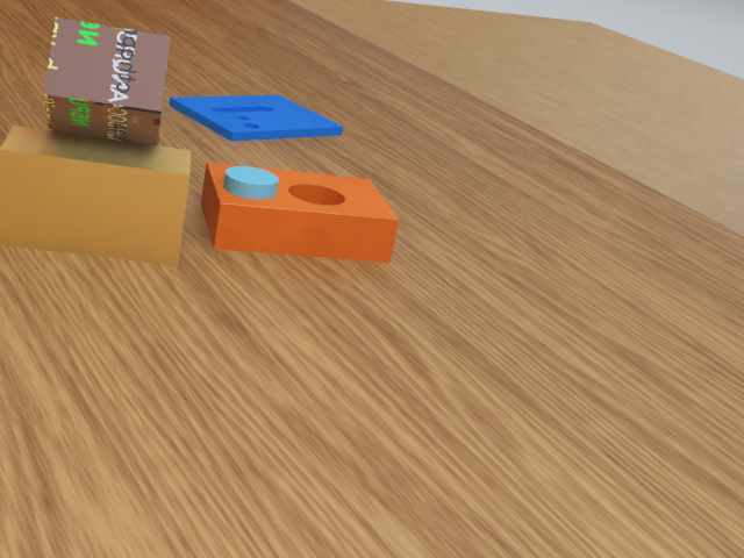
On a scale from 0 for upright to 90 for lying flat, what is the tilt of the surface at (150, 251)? roughly 0 degrees
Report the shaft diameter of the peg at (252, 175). roughly 3.5 cm
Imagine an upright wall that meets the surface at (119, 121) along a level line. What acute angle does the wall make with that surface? roughly 50 degrees
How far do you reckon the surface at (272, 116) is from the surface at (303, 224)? roughly 29.6 cm
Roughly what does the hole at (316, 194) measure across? roughly 3.8 cm
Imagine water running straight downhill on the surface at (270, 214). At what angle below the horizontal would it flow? roughly 89 degrees
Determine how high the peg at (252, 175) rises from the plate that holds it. roughly 1.0 cm
